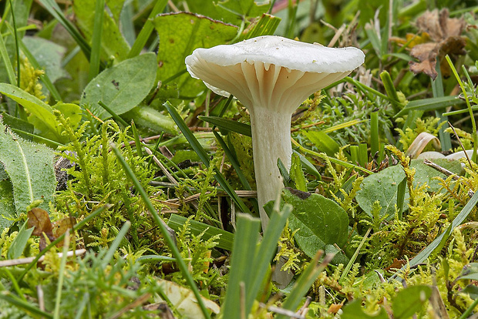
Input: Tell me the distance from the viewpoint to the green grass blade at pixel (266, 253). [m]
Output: 0.124 metres, roughly.
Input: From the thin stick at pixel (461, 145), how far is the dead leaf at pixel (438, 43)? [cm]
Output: Roughly 6.4 centimetres in a straight line.
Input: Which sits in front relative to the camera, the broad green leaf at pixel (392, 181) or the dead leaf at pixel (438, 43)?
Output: Closer: the broad green leaf
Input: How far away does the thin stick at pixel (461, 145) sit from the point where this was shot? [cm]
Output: It's about 17.4 centimetres away.
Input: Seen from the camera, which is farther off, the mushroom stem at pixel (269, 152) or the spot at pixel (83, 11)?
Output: The spot at pixel (83, 11) lies farther out.
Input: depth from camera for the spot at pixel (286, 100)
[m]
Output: Maybe 0.166 metres.
